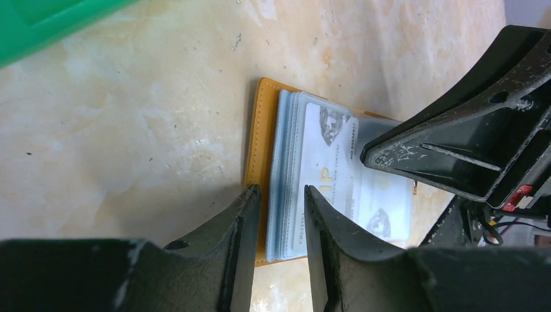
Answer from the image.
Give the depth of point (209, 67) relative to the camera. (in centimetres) 13.8 centimetres
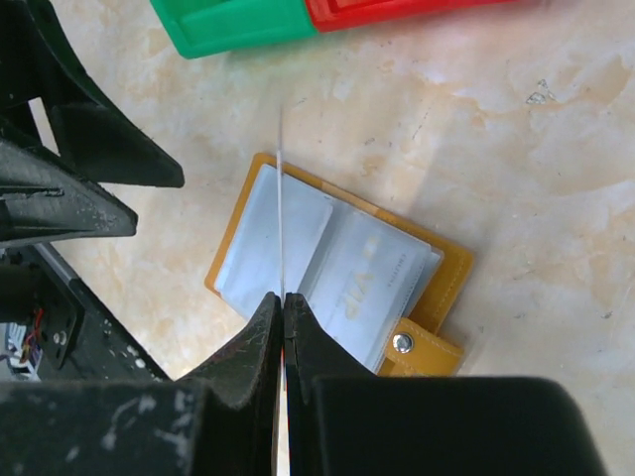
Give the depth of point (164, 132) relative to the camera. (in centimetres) 36.3 centimetres
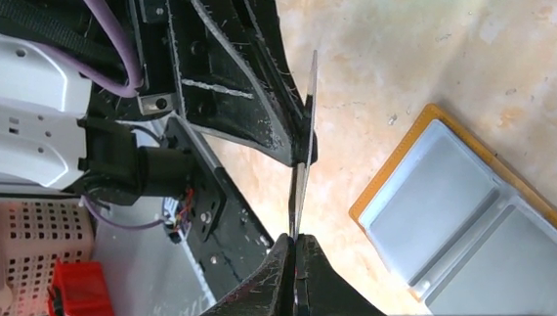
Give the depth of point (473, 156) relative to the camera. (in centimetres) 24.0 centimetres
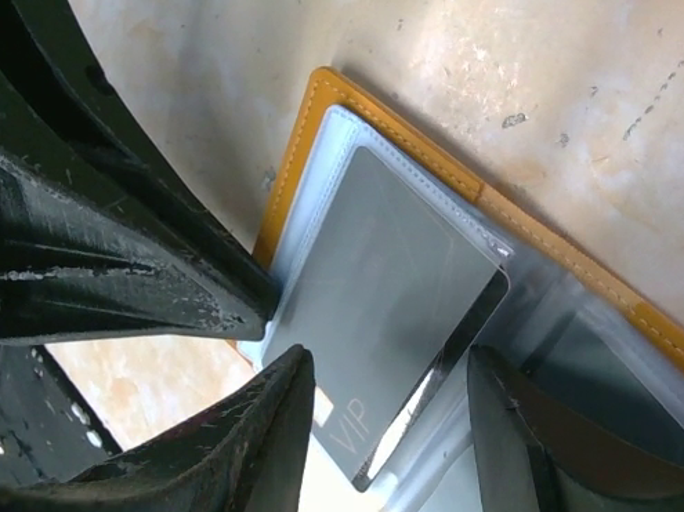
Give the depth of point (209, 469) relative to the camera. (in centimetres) 7.6 centimetres
